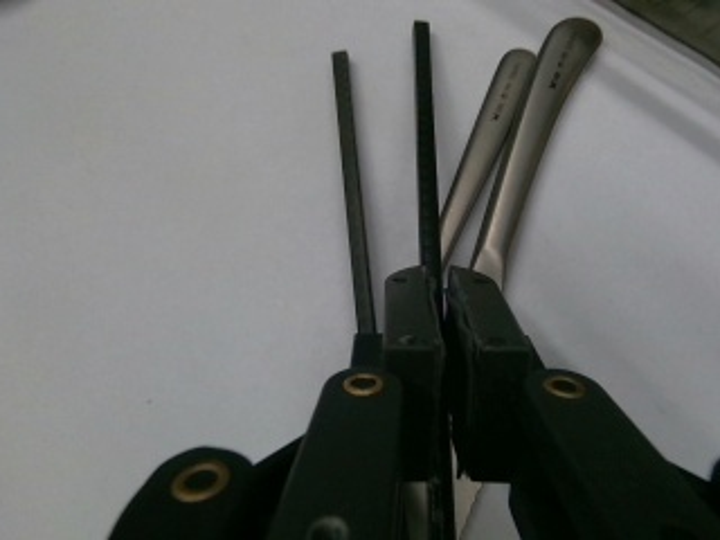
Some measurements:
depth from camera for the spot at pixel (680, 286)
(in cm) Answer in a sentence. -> Along the camera's viewing axis, the spot at pixel (680, 286) is 12.8 cm out.
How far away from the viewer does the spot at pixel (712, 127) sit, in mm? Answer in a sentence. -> The spot at pixel (712, 127) has a depth from the camera of 150 mm.
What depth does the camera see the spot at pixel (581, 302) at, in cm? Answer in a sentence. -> From the lens, the spot at pixel (581, 302) is about 13.1 cm away.
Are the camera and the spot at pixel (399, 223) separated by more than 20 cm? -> no
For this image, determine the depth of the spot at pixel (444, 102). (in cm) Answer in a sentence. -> Along the camera's viewing axis, the spot at pixel (444, 102) is 17.1 cm out.
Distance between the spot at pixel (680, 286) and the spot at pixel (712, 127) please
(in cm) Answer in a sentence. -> The Euclidean distance from the spot at pixel (680, 286) to the spot at pixel (712, 127) measures 6.1 cm.
